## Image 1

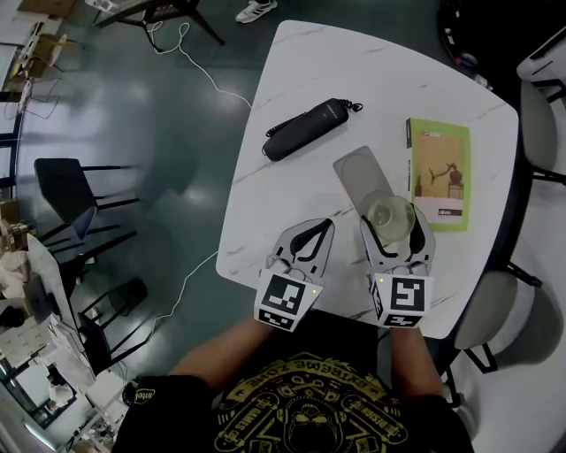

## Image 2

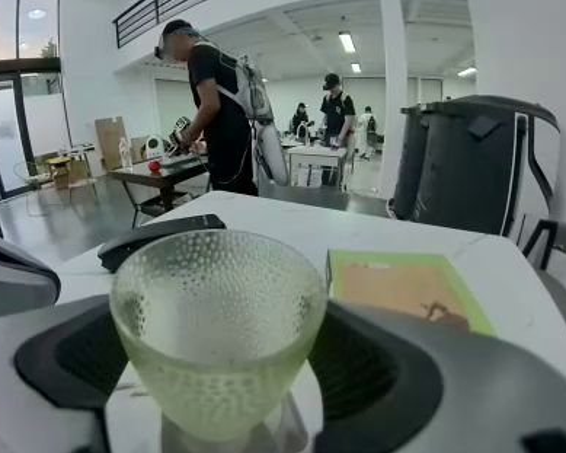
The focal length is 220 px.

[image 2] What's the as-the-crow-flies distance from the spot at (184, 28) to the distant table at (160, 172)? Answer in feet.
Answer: 3.0 ft
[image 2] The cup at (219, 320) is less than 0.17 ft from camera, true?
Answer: no
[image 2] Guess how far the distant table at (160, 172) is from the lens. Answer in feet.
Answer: 3.8 ft
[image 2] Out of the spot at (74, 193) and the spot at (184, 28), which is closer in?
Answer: the spot at (184, 28)
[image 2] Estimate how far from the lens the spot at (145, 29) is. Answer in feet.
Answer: 9.0 ft
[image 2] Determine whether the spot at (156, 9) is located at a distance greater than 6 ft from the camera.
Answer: yes
